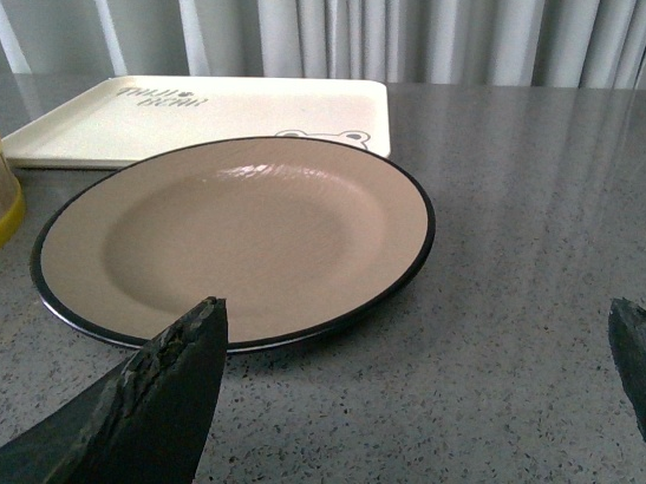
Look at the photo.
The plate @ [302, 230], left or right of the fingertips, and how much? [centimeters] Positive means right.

-5.5

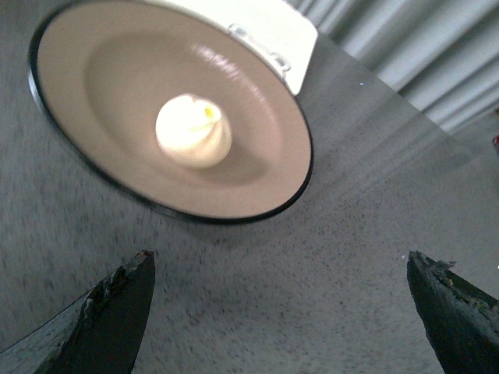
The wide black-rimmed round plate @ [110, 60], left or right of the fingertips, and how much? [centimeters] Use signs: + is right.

-11.7

